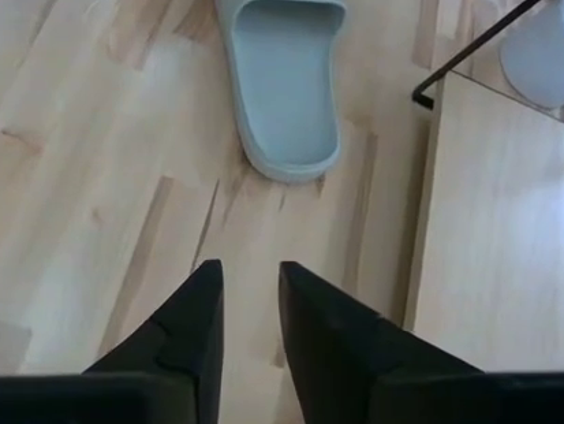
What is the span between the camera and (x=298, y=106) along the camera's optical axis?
37.4 cm

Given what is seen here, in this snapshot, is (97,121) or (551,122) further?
(551,122)

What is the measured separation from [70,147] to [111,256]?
3.53 inches

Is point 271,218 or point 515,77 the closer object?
point 271,218

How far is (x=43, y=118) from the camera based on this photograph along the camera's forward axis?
314 millimetres

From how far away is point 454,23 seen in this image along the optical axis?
20.09 inches

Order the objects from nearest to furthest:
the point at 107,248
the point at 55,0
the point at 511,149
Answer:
the point at 107,248, the point at 55,0, the point at 511,149

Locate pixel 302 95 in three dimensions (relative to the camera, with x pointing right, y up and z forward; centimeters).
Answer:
(1.6, 9.8, 37.9)

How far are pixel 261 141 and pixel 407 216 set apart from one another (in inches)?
5.95

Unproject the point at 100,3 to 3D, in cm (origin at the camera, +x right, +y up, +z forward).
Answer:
(-15.5, 17.9, 35.9)

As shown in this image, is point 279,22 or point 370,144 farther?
point 370,144

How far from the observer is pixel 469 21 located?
52.0 cm

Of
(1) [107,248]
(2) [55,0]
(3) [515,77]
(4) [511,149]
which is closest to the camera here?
(1) [107,248]

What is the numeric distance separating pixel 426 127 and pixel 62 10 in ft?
1.14

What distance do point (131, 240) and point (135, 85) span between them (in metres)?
0.13

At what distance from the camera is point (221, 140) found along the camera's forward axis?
366 mm

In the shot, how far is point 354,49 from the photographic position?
0.45 metres

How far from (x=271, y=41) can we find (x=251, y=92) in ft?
0.17

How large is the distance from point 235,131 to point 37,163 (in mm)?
158

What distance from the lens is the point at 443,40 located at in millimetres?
496

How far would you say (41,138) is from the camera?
31.0 cm

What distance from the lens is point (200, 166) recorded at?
35.2cm

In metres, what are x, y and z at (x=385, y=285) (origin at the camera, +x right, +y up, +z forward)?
(0.084, -0.060, 0.383)
